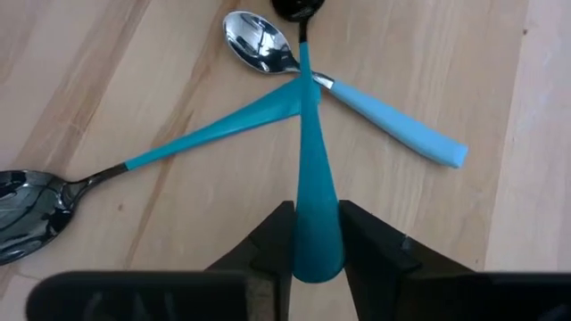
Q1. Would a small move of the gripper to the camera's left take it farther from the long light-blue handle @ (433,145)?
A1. yes

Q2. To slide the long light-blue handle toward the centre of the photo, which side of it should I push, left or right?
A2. right

